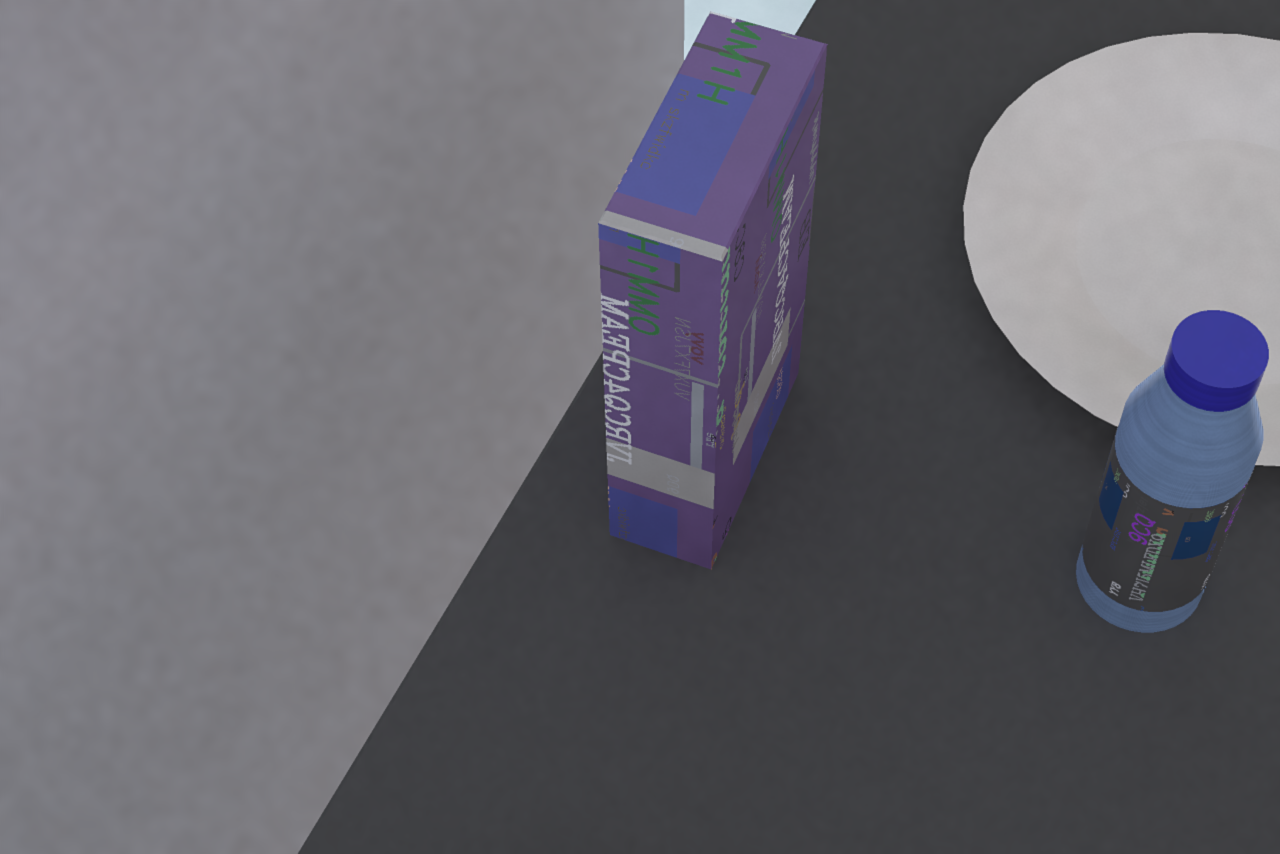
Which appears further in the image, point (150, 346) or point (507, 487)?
point (507, 487)

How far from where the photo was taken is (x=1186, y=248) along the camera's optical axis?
2.912 feet

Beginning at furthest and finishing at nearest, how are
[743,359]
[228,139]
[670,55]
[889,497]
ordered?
[670,55] > [228,139] > [889,497] > [743,359]

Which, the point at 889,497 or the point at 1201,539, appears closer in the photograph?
the point at 1201,539

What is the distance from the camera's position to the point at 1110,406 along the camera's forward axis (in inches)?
32.68

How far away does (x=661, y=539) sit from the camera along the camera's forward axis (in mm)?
807

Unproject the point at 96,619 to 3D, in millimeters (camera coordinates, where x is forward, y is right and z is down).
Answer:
(1071, -261, 92)

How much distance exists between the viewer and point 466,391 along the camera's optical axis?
4.734 ft

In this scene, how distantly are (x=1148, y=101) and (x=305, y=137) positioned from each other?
0.409 meters

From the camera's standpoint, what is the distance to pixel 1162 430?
2.327ft

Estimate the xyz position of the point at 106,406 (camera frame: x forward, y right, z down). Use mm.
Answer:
(1002, -240, -9)

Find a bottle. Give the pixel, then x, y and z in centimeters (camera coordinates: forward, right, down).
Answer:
(1175, 475), at (71.4, 17.2, 1.6)

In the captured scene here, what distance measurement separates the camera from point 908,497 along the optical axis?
828 millimetres

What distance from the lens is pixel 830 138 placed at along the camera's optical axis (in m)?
0.927

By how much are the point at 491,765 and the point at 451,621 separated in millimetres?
59

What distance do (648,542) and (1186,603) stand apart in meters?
0.192

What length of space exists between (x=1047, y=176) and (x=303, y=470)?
1.656 feet

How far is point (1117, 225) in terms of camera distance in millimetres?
894
